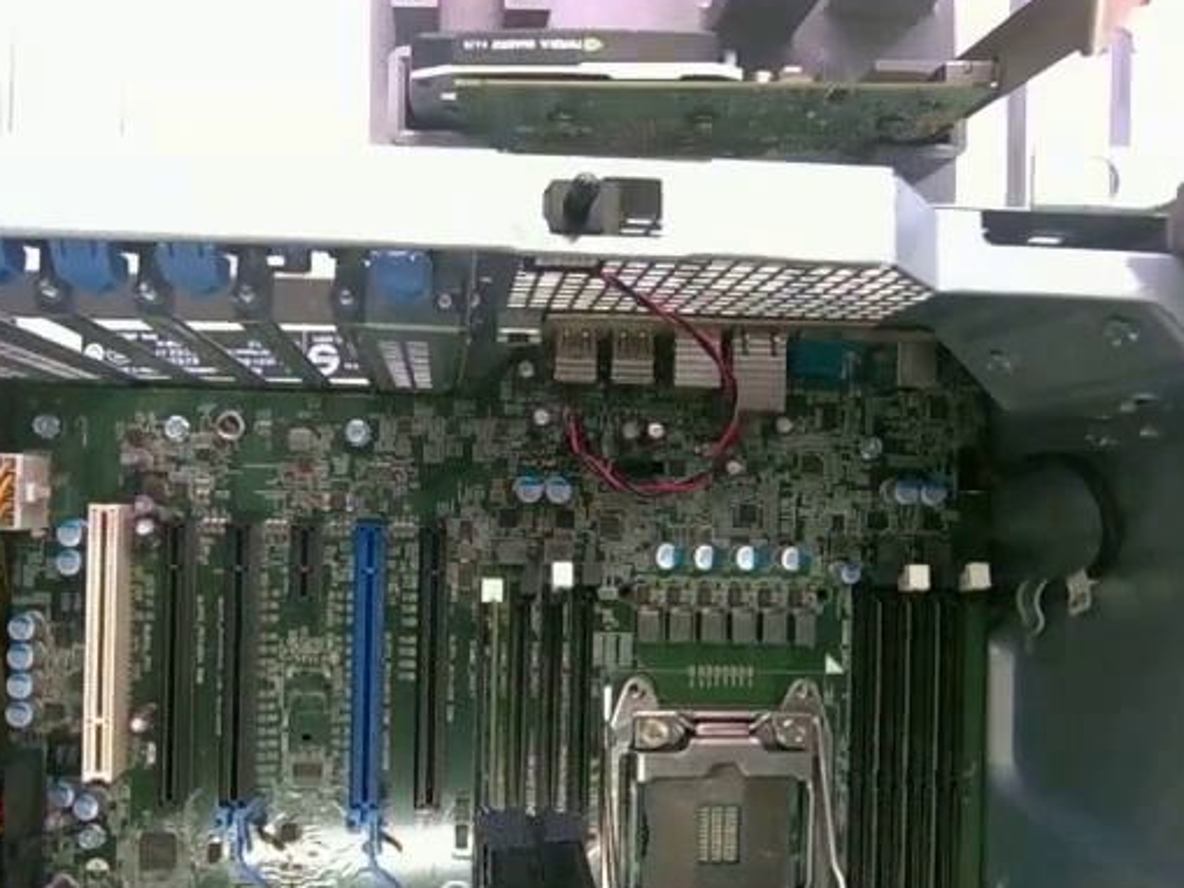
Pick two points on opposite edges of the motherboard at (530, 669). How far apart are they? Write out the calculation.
True span ≈ 31.7 cm
Endpoints: (9, 689), (983, 653)
Span in pixels = √((983 - 9)² + (689 - 653)²) = 975 px
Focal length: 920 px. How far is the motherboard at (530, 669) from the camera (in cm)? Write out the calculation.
Distance = focal length × true span / span in pixels = 920 × 31.7 / 975 = 29.9 cm
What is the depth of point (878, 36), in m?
0.32
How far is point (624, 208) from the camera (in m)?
0.15
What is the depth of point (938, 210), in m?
0.17
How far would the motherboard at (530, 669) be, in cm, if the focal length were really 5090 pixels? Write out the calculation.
Distance = focal length × true span / span in pixels = 5090 × 31.7 / 975 = 165.5 cm
